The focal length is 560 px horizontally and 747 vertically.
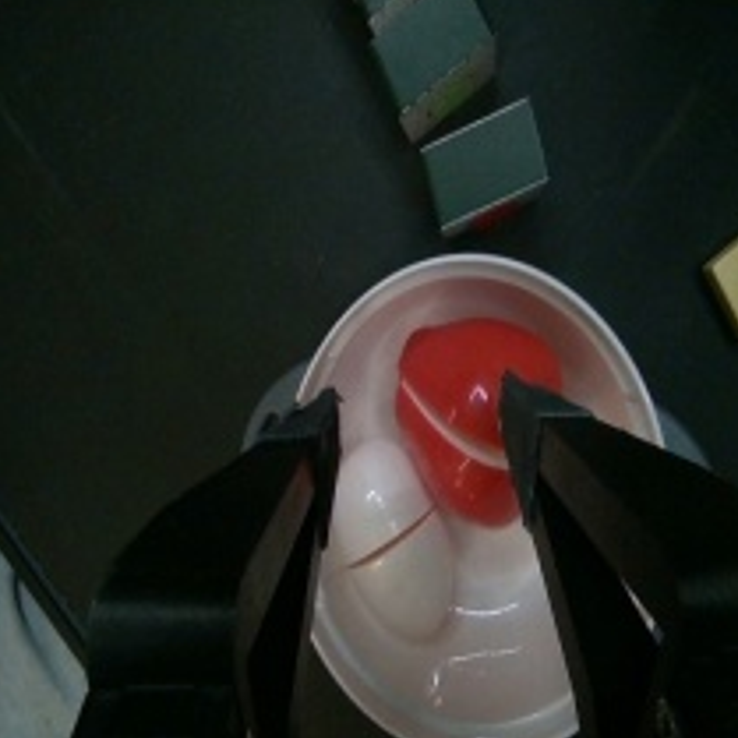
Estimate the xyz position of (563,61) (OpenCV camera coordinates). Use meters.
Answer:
(0.076, -0.090, 0.210)

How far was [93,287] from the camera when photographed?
261 mm

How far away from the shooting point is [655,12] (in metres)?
0.20

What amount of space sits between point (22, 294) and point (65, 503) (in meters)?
0.08

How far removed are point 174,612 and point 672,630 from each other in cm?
6.5

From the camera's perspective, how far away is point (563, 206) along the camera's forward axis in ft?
0.70

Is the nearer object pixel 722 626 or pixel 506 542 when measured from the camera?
pixel 722 626

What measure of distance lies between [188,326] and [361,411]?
9.6 centimetres

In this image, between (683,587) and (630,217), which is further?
(630,217)

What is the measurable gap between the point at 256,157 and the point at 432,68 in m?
0.09

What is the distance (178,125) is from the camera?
246mm

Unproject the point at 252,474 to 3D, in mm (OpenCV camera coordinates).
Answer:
(-21, 14, 101)

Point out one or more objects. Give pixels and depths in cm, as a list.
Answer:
- apple (474, 411): 17.5 cm
- white bowl (393, 644): 19.1 cm

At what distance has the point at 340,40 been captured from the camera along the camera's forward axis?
22.8cm

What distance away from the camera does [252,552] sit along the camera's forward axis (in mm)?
80

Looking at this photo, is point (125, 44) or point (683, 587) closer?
point (683, 587)

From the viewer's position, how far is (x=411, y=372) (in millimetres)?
190

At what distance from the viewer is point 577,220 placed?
212 mm
